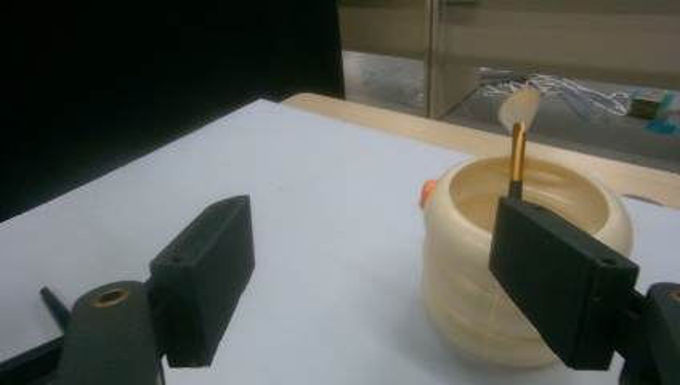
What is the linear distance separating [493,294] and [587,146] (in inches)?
68.83

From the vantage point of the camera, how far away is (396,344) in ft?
0.771

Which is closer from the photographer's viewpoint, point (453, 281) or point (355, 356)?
point (453, 281)

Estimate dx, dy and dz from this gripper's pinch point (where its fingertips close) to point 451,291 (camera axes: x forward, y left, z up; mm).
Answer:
(91, -56, -51)

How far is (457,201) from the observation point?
0.229 meters

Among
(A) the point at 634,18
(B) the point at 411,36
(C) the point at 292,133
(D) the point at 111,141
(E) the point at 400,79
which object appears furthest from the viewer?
(E) the point at 400,79

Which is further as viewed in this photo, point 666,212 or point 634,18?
point 634,18

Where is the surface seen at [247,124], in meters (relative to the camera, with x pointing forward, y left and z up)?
(0.538, 0.142, 0.105)

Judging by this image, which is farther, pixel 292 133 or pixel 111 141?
pixel 111 141

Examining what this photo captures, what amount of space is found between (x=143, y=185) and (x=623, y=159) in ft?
5.837

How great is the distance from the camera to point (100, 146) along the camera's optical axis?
0.862 m

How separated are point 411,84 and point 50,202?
2.132 metres

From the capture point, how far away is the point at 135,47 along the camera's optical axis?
85.8cm

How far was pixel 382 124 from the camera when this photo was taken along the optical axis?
1.749ft

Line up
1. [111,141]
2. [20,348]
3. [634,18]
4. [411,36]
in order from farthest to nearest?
[411,36] → [634,18] → [111,141] → [20,348]

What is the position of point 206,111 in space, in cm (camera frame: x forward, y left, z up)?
(107.3, 41.1, 25.0)

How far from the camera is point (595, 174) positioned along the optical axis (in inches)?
15.04

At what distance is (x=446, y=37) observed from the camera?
156.2 cm

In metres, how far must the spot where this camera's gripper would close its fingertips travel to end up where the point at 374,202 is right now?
0.245

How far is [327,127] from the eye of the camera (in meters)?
0.503

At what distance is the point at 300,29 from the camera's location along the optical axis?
1267 millimetres

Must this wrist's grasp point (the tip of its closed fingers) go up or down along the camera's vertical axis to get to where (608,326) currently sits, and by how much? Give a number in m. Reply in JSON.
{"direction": "down", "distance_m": 0.020}

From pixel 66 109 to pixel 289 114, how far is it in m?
0.593

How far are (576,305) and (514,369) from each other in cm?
17.6

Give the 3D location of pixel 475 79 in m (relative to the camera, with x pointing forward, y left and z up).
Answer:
(2.039, -0.797, 0.664)

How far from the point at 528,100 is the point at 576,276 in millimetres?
175

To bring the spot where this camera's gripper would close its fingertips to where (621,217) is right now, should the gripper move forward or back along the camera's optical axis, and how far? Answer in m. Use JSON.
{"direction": "forward", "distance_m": 0.059}
